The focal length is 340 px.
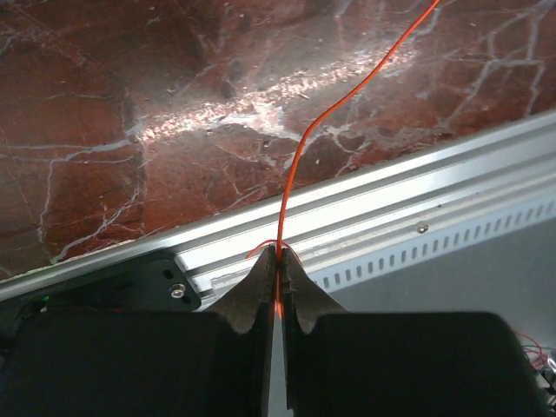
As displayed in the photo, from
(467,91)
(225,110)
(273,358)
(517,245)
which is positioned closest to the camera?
(273,358)

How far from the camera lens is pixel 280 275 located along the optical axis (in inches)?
4.27

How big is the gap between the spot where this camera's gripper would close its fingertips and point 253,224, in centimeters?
11.4

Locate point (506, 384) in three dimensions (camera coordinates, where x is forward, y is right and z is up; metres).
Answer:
(0.030, 0.020, -0.016)

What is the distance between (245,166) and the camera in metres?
0.230

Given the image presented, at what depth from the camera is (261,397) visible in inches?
2.77

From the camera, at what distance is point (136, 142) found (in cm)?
20.3

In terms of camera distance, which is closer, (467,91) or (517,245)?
(467,91)

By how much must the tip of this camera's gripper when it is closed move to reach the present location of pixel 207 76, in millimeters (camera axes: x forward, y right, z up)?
(40, -34, 92)

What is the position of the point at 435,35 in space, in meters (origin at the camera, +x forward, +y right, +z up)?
(0.204, 0.095, 0.106)

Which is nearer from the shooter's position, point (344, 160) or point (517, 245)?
point (344, 160)

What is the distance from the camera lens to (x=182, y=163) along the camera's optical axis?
8.61 inches

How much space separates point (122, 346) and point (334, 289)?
0.315m

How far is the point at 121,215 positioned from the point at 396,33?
8.26 inches

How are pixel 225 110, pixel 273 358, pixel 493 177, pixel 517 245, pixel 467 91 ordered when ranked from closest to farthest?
pixel 273 358 → pixel 225 110 → pixel 467 91 → pixel 493 177 → pixel 517 245

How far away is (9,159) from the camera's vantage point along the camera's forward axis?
19.2cm

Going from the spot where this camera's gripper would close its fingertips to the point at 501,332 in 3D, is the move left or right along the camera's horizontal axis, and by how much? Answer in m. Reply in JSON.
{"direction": "right", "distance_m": 0.028}

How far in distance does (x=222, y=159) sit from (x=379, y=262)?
185 millimetres

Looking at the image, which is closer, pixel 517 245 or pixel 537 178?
pixel 537 178

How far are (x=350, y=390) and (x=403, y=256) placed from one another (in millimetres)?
318

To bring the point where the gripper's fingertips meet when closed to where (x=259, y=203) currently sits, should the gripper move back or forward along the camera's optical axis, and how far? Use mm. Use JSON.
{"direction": "forward", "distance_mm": 103}

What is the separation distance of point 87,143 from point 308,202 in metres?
0.153

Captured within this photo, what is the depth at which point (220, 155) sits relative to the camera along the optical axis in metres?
0.221

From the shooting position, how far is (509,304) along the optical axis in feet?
1.450

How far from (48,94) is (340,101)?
0.542 ft

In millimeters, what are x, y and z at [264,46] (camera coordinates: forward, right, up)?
(186, -8, 90)

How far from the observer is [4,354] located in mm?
245
